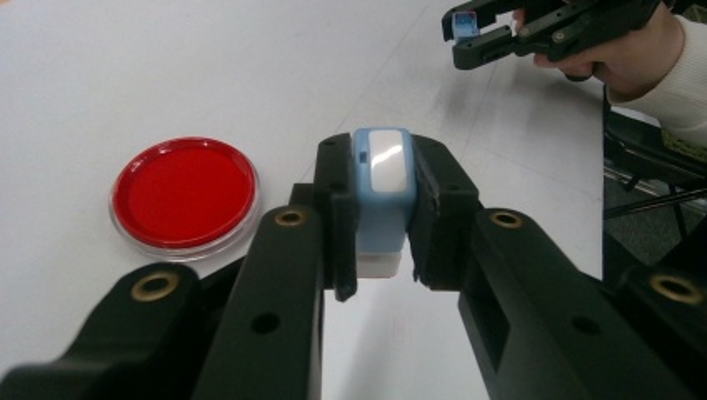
**Measured side to side, is the round red dish larger than 20cm?**
no

